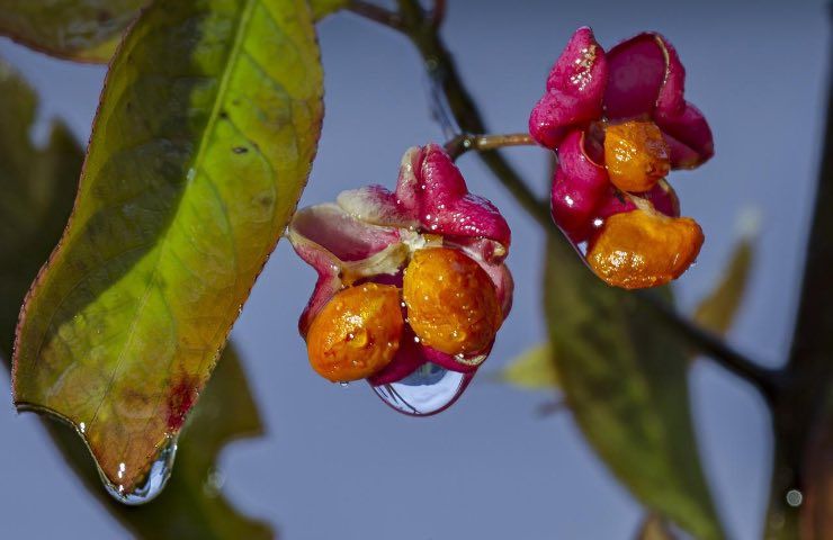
Give the depth of the fruit cluster near (621,156) relative to the camera. -> approx. 9.6 cm
How far does the orange seed near (644,249) lie from the point of view of this shot? -> approx. 9.3 cm
Need the farther of the water droplet near (424,390) and the spot at (37,156) from the camera. -> the spot at (37,156)
Which of the spot at (629,410) or the spot at (289,23) is the shorter distance from the camera? -> the spot at (289,23)
How far is the water droplet near (424,390) away from the orange seed near (644,249)? -> approx. 1.6 cm
Say the depth of the spot at (17,18). -> approx. 10.7 cm
